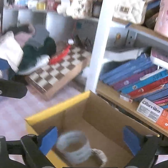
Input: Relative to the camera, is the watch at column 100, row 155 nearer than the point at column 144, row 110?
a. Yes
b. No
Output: a
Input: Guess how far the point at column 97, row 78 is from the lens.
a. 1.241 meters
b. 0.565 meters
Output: b
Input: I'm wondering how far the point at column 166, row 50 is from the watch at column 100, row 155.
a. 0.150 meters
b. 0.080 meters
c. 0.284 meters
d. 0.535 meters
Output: d
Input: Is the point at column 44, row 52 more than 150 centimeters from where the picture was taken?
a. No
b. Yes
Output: a
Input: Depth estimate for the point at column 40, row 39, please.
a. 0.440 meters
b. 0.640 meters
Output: b
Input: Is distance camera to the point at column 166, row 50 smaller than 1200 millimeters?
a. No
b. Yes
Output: b
